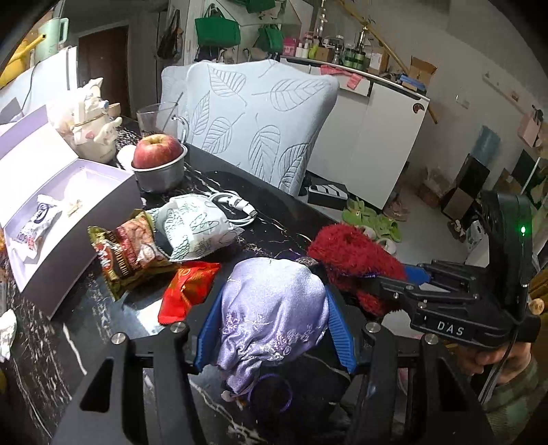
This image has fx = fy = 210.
Question: What's the distance from my viewpoint to the metal tin near (x=157, y=165)?
Answer: 24.9 centimetres.

Question: Which is closer: the surface at (x=332, y=92), the surface at (x=308, y=192)?
Answer: The surface at (x=332, y=92).

Question: Give me the depth of the lilac satin pouch near (x=274, y=307).
Answer: 9.0 centimetres.

Question: I'm trying to figure out how much farther back the white leaf-print pouch near (x=194, y=228) is than the surface at (x=223, y=285). Any idea?
Answer: 8.3 centimetres.

Question: Depth-wise, the red packet near (x=185, y=290) or the leaf-patterned chair near (x=257, y=120): which comes first?
Answer: The red packet.

Question: Would you say the surface at (x=244, y=305) is behind the surface at (x=265, y=78), depth-wise, from the camera's view? (Y/N)
Answer: N.

